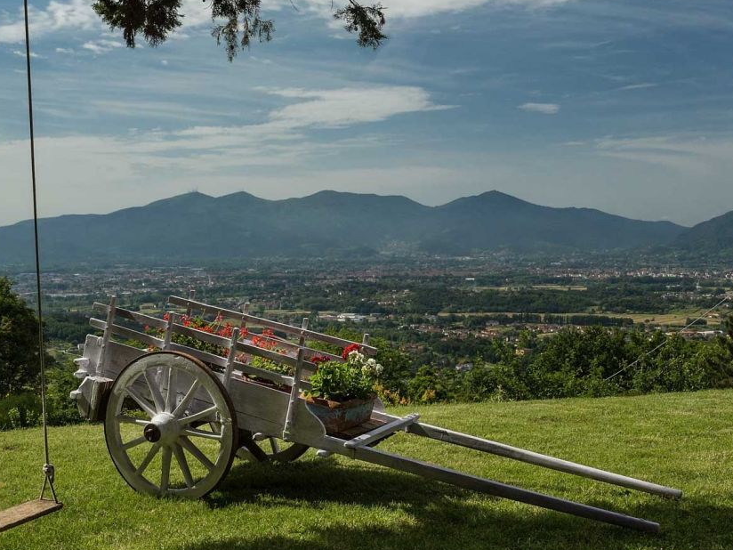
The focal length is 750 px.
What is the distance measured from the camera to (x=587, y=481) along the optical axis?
269 inches

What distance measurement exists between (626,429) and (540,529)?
4.20 m

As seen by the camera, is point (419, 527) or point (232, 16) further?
point (232, 16)

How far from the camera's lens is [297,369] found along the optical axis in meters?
5.65

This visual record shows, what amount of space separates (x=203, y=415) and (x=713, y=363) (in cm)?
2782

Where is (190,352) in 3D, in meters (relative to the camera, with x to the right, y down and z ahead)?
(-1.43, 0.63, 5.95)

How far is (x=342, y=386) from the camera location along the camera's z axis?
19.1 ft

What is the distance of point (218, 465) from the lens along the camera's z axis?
5.78m

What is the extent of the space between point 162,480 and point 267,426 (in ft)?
3.59

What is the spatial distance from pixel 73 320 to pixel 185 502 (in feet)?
146

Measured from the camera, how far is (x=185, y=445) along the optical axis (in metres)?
5.87

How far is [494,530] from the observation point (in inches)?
214

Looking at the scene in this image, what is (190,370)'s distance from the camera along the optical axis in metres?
5.77

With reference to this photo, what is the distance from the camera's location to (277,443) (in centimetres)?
812

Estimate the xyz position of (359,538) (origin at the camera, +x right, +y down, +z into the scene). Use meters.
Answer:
(-0.05, 1.85, 5.25)

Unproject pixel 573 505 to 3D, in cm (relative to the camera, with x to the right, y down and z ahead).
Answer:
(131, 148, 495)

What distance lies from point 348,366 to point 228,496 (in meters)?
1.54

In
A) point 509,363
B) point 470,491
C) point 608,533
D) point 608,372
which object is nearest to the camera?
point 608,533

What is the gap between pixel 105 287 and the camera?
76.2m

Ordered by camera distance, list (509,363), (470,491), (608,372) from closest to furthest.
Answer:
1. (470,491)
2. (509,363)
3. (608,372)

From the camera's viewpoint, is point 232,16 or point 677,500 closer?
point 677,500

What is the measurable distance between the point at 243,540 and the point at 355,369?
5.13ft

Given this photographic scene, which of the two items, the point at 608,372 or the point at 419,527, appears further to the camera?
the point at 608,372
